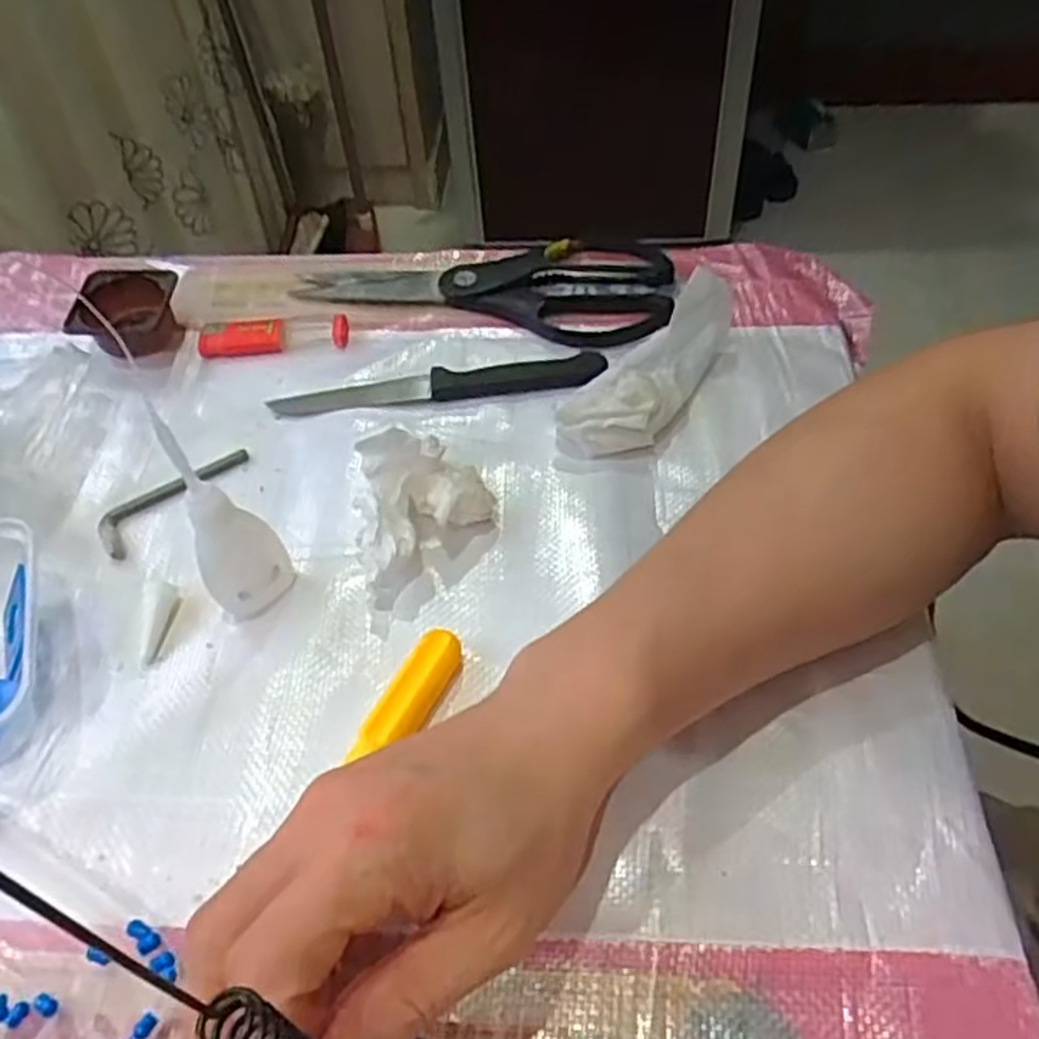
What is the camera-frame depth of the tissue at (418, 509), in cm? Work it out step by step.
Edge pixels: (388, 427), (387, 613)
True size parallel to the image plane ≈ 8.2 cm
Apparent size = √((388 − 387)² + (613 − 427)²) = 186 px
Focal length ≈ 880 px
Distance = focal length × true size ÷ apparent size = 880 × 8.2 ÷ 186 = 38.8 cm
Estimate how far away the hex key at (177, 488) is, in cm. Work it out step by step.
Edge pixels: (108, 556), (242, 448)
True size parallel to the image plane ≈ 8.5 cm
Apparent size = √((242 − 108)² + (556 − 448)²) = 172 px
Distance = focal length × true size ÷ apparent size = 880 × 8.5 ÷ 172 = 43.5 cm
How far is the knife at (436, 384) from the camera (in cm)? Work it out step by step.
Edge pixels: (268, 403), (607, 368)
True size parallel to the image plane ≈ 18.1 cm
Apparent size = √((607 − 268)² + (403 − 368)²) = 341 px
Distance = focal length × true size ÷ apparent size = 880 × 18.1 ÷ 341 = 46.7 cm
